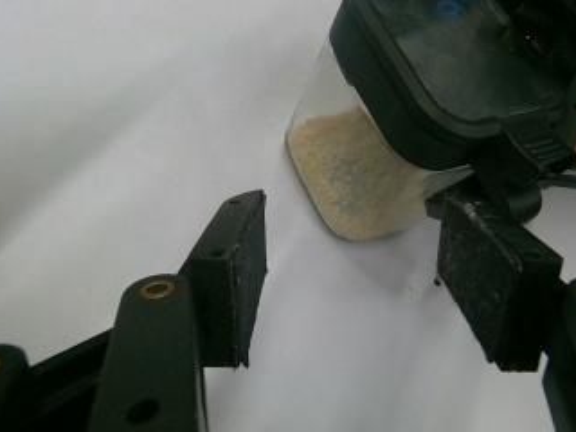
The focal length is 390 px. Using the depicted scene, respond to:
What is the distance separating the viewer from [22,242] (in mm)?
150

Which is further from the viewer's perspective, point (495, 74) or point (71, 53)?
point (71, 53)

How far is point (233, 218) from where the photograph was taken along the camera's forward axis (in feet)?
0.302

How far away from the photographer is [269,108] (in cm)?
21.1

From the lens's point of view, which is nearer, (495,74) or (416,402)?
(495,74)

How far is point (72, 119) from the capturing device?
17.7 cm

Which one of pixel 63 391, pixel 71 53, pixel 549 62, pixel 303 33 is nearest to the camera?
pixel 63 391

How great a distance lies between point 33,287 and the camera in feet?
0.472

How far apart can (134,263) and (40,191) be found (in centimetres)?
4.7

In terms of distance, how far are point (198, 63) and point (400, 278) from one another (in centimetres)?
15.3

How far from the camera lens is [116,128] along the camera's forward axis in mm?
181

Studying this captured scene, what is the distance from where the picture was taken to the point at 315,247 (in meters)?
0.181

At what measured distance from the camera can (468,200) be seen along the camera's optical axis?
94mm

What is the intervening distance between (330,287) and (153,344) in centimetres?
12.1

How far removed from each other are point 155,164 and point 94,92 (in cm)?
4.7

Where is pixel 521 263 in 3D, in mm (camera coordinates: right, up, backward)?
(43, -9, -69)

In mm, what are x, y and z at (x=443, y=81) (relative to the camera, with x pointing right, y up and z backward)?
(49, 42, -119)

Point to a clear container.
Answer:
[357, 170]
